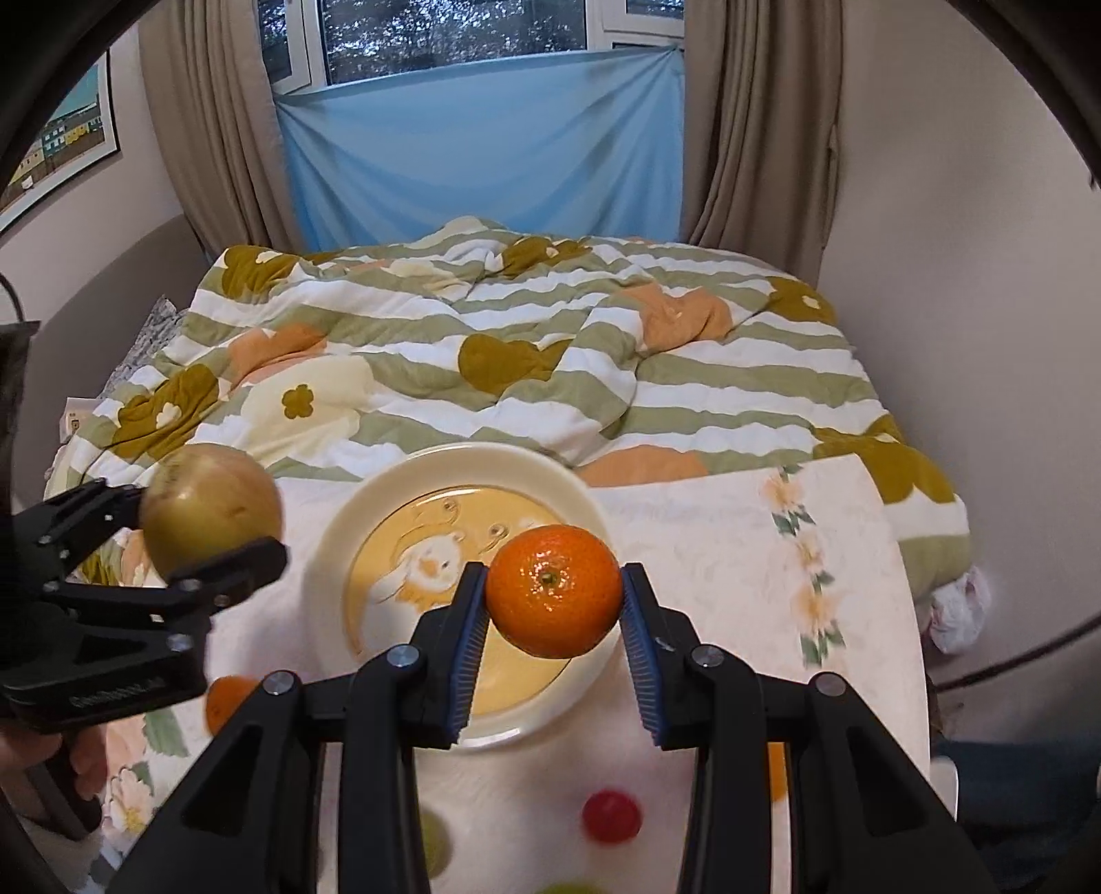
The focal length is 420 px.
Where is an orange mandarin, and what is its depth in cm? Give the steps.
Location: (554, 591)
Endpoints: (486, 588), (623, 594)
Size in the image = sqrt((623 - 486)^2 + (594 - 588)^2) = 137 px
Actual size: about 3.6 cm
Distance = focal length * actual size / size in the image = 420 * 3.6 / 137 = 11.0 cm
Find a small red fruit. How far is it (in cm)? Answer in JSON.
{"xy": [608, 814], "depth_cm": 15.6}
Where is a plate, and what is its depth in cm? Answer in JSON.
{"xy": [364, 509], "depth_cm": 27.8}
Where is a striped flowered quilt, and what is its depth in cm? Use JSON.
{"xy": [482, 343], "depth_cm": 66.4}
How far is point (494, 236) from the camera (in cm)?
101.2
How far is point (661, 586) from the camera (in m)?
0.260
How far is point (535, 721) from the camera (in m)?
0.181
